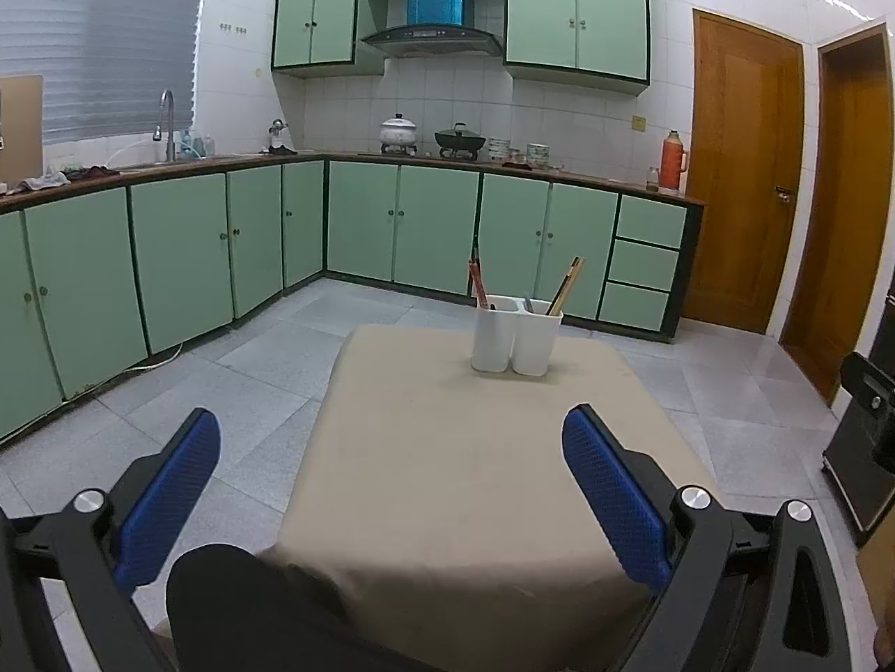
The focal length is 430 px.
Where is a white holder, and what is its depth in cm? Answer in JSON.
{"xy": [535, 332], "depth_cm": 70.9}
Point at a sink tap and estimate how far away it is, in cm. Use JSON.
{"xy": [168, 96], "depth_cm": 171.5}
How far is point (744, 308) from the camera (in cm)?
215.5
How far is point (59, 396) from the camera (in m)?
1.134
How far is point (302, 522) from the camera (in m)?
0.411
